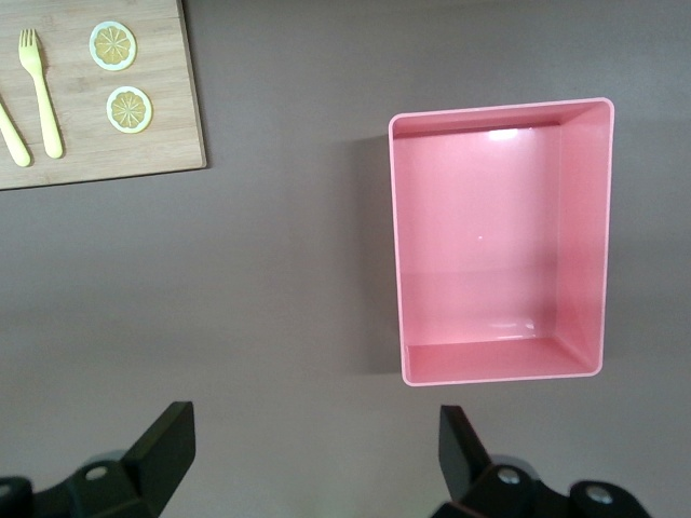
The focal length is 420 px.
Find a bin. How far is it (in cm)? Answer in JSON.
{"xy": [486, 259], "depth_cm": 58.0}
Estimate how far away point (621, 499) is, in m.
0.09
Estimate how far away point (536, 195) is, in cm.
56.0
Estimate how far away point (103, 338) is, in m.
0.62
